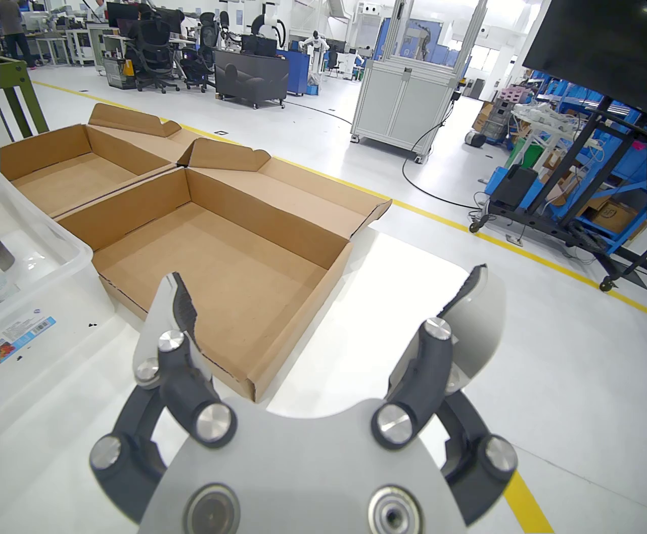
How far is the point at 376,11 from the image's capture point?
5167 mm

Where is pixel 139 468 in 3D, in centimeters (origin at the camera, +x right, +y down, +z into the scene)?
(-4.6, 5.6, 6.0)

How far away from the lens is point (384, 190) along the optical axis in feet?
6.769

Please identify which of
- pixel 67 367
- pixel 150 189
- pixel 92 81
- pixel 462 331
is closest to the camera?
pixel 462 331

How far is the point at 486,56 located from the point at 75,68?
830.4cm

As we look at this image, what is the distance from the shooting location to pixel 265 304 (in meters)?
0.321

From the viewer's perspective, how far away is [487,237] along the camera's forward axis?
1.743 m

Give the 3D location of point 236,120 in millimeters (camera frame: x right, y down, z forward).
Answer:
(-937, -1671, 2887)

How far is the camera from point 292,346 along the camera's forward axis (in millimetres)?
266

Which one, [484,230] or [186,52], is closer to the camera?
[484,230]

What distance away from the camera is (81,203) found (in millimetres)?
317

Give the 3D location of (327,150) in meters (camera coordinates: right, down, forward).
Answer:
(0.144, -1.158, 2.587)

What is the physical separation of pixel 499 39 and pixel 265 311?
7.004 metres

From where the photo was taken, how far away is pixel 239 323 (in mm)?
295

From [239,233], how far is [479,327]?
1.259 feet

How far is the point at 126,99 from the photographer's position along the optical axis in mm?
3006

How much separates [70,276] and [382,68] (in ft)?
10.410

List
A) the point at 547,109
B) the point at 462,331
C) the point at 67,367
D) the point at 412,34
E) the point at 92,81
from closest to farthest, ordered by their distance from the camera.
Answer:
the point at 462,331 < the point at 67,367 < the point at 547,109 < the point at 412,34 < the point at 92,81

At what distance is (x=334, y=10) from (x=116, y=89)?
4.953 meters

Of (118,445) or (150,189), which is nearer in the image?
(118,445)

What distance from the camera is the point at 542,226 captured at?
164.7cm

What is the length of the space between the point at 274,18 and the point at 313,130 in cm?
171.2

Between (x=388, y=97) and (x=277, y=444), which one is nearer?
(x=277, y=444)
